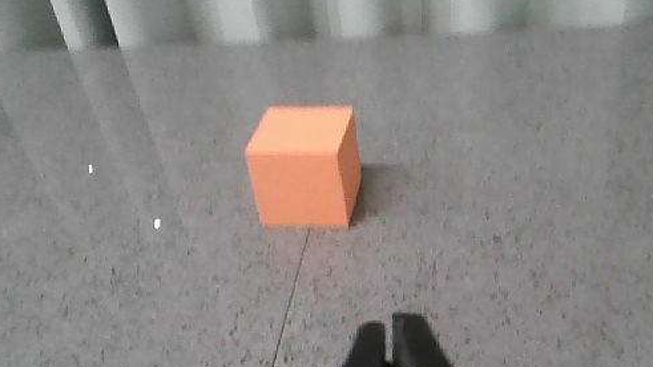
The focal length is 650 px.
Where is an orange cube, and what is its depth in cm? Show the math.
Location: (303, 162)
Endpoints: (303, 107), (303, 225)
Span in the image = 225 - 107 = 118 px
True span ≈ 8.2 cm
Distance from the camera = focal length × true span / span in the image = 650 × 8.2 / 118 = 45.2 cm
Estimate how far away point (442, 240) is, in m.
0.422
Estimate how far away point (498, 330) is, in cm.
35.6
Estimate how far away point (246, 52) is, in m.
0.709
